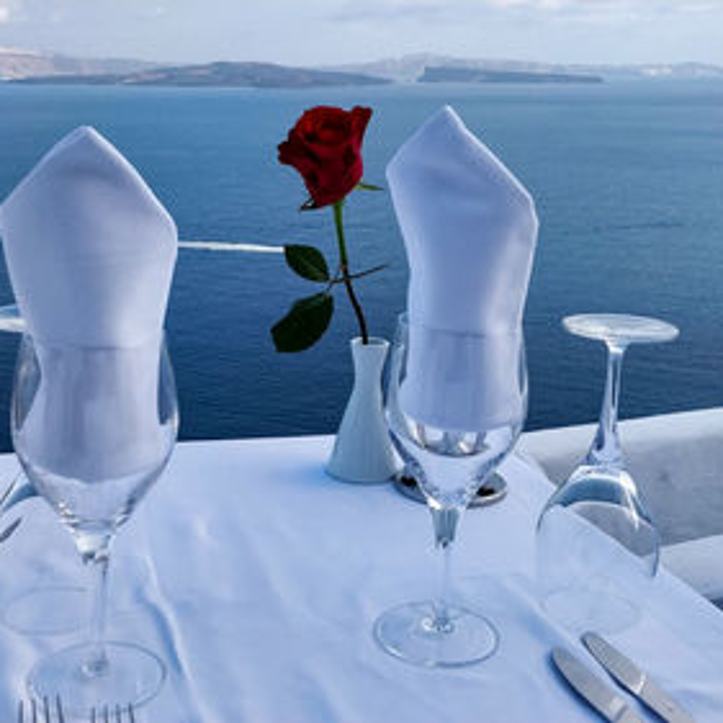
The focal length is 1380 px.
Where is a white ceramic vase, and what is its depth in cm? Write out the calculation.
Pixel: (364, 420)
Opposite edges: (361, 479), (371, 338)
Span in pixels = √((371 − 361)² + (479 − 338)²) = 141 px
Actual span ≈ 11.8 cm
Distance from the camera = focal length × actual span / span in pixels = 1380 × 11.8 / 141 = 115.5 cm
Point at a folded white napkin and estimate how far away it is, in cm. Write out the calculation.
Pixel: (91, 307)
Opposite edges: (83, 127), (101, 477)
Span in pixels = √((101 − 83)² + (477 − 127)²) = 350 px
Actual span ≈ 20.3 cm
Distance from the camera = focal length × actual span / span in pixels = 1380 × 20.3 / 350 = 80.0 cm
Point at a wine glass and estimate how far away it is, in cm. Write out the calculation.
Pixel: (93, 487)
Opposite edges: (93, 348), (99, 706)
Span in pixels = √((99 − 93)² + (706 − 348)²) = 358 px
Actual span ≈ 20.7 cm
Distance from the camera = focal length × actual span / span in pixels = 1380 × 20.7 / 358 = 79.8 cm
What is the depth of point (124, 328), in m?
0.796
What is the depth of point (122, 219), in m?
0.810
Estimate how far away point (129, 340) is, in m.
0.797
